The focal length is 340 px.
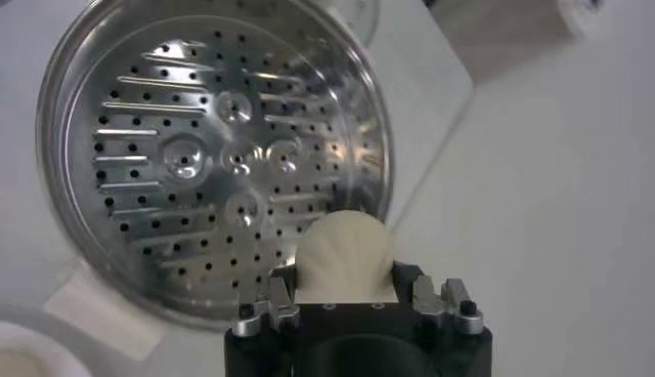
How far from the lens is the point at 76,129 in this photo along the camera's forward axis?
0.268 metres

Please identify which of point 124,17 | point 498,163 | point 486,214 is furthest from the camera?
point 498,163

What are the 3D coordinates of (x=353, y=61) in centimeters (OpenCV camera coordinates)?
(2.4, -13.7, 34.7)

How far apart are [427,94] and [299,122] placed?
0.419m

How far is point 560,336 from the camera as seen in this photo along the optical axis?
385 mm

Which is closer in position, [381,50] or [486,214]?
[486,214]

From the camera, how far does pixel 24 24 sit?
37.4 cm

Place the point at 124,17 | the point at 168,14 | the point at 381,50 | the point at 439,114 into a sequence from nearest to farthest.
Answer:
the point at 124,17 < the point at 168,14 < the point at 381,50 < the point at 439,114

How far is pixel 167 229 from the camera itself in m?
0.309

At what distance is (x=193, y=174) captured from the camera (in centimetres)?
32.1

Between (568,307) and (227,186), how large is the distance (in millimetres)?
408

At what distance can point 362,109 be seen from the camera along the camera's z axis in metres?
0.373

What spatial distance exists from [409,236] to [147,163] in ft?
1.468

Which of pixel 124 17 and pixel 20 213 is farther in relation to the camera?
pixel 20 213

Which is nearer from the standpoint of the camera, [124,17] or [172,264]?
[124,17]

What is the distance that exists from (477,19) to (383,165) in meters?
0.925

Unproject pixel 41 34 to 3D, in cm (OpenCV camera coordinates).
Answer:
(-32.9, -18.2, 38.1)

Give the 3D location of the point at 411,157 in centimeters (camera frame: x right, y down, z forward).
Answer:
(16.4, -7.5, 67.6)

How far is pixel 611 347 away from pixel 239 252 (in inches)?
16.20

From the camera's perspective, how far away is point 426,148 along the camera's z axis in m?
0.697

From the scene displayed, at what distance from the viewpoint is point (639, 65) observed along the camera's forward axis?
0.517 m

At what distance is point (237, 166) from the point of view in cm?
34.3

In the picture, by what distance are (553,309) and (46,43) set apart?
665 mm
